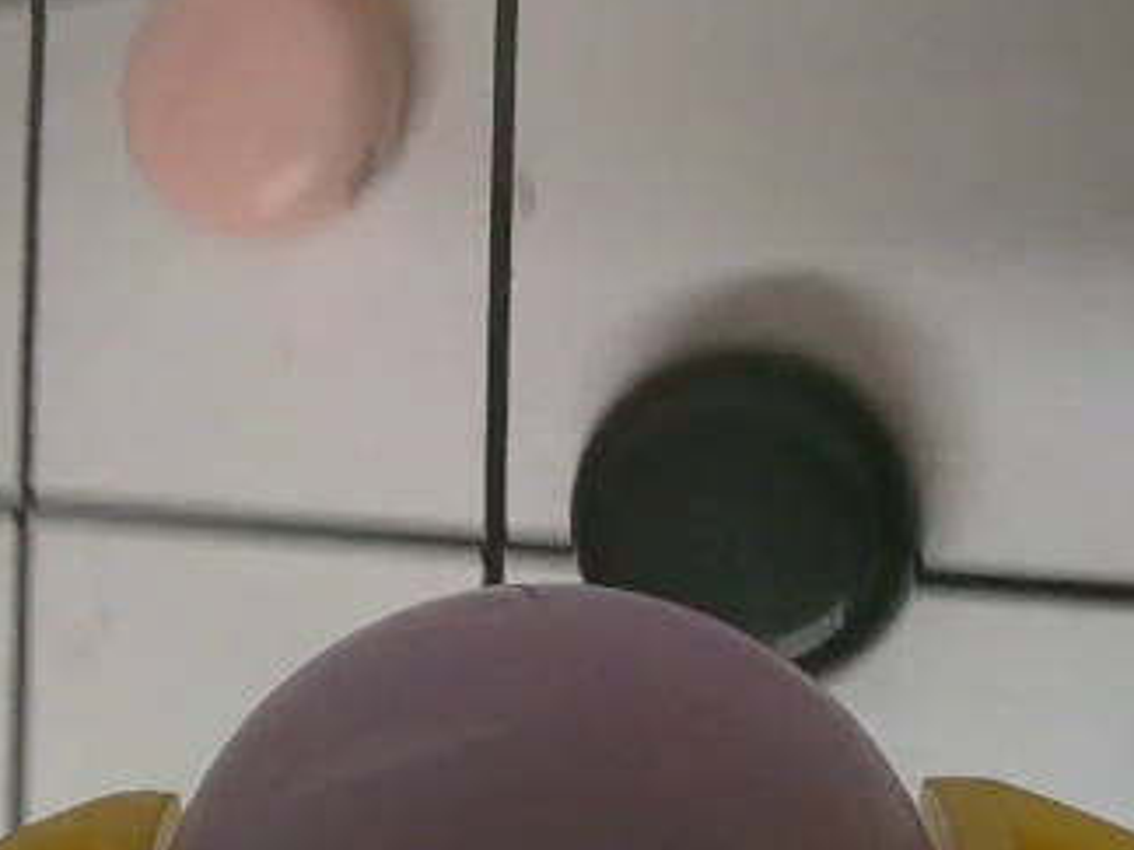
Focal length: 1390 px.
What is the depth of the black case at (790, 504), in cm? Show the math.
True span ~ 4.6 cm
Edge pixels: (597, 425), (917, 557)
Apparent span = sqrt((917 - 597)**2 + (557 - 425)**2) = 346 px
Distance from the camera = focal length * true span / apparent span = 1390 * 4.6 / 346 = 18.5 cm
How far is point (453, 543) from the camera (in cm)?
22.4
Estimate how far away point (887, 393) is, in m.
0.195
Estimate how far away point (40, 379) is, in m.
0.262
